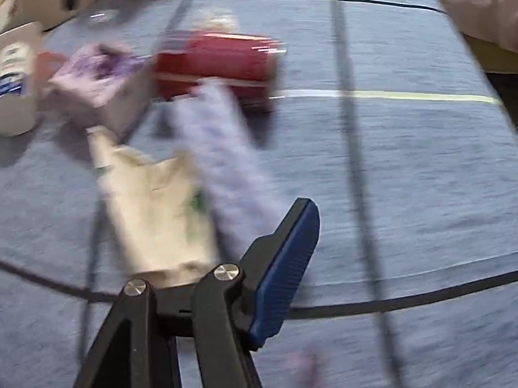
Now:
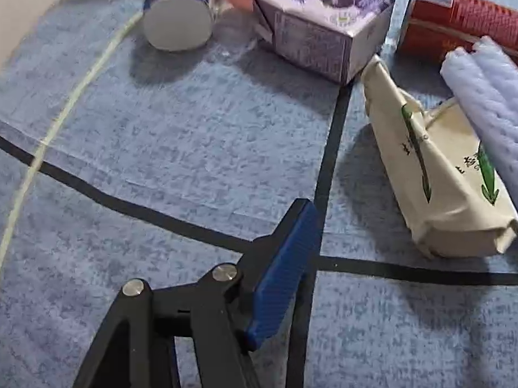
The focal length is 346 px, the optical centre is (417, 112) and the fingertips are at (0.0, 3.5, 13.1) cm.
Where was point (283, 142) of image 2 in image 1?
[75, 202]
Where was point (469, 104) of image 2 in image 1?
[189, 150]
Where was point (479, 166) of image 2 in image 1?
[188, 210]
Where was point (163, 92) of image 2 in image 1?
[12, 172]
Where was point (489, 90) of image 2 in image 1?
[198, 135]
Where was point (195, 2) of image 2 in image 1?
[14, 97]
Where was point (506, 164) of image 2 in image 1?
[213, 204]
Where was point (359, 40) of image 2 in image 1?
[113, 105]
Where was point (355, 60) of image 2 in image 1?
[119, 122]
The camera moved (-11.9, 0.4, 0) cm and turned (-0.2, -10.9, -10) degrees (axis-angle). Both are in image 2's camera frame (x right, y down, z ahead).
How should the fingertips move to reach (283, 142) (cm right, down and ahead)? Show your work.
Match in image 1: (75, 202)
Lens distortion: too large to triangulate
Estimated depth ≈ 16.0 cm
Right of the camera ≈ -6.6 cm
Down from the camera ≈ 1.5 cm
From the fingertips = (right, down, depth) - fingertips = (-6.6, 1.5, 16.0) - (0.0, 3.5, 13.1) = (-6.6, -2.0, 2.9) cm
Between the fingers? no
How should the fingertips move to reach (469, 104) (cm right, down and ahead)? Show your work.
Match in image 1: (189, 150)
Lens distortion: too large to triangulate
Estimated depth ≈ 17.2 cm
Right of the camera = (x - centre x) · depth / focal length = (469 - 417) · 17.2 / 346 = 2.6 cm
Down from the camera = (y - centre y) · depth / focal length = (104 - 112) · 17.2 / 346 = -0.4 cm
From the fingertips = (right, down, depth) - fingertips = (2.6, -0.4, 17.2) - (0.0, 3.5, 13.1) = (2.6, -3.9, 4.1) cm
Between the fingers? no
